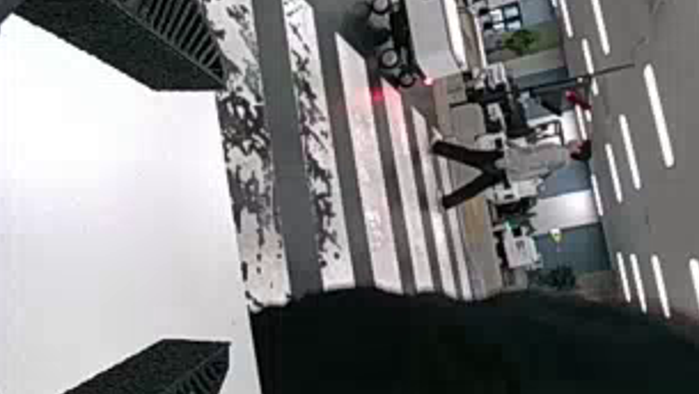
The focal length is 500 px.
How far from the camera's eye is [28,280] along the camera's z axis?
0.437 metres

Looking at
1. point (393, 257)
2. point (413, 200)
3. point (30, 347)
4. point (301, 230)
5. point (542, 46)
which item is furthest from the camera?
point (542, 46)

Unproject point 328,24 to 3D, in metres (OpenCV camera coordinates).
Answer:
(-0.129, -1.174, 3.456)

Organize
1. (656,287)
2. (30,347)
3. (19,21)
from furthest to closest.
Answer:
1. (656,287)
2. (19,21)
3. (30,347)

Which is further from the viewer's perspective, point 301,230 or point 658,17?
point 658,17

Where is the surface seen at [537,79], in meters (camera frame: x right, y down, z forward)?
(4.023, -2.530, 10.320)

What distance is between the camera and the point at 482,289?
21.990 feet

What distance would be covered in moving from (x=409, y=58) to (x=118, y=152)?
4.196 metres

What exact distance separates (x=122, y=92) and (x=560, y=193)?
11409 mm

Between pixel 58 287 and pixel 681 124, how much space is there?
5842 mm

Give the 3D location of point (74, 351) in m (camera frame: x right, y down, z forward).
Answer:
(-0.237, 0.135, 0.457)

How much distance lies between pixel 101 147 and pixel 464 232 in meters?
6.466

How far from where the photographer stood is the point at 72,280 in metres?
0.471

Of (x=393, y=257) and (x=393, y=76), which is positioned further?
(x=393, y=76)

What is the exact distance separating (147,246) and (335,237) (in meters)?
2.283

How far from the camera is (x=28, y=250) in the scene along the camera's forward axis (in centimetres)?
44.3

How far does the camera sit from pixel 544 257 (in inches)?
433.87

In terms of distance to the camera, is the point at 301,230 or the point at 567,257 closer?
the point at 301,230

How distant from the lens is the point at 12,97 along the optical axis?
0.462 metres

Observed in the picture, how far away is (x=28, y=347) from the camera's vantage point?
1.391 ft

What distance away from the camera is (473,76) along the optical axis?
7935 mm

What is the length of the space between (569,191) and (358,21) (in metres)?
8.369

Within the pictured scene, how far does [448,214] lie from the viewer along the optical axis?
19.516 feet
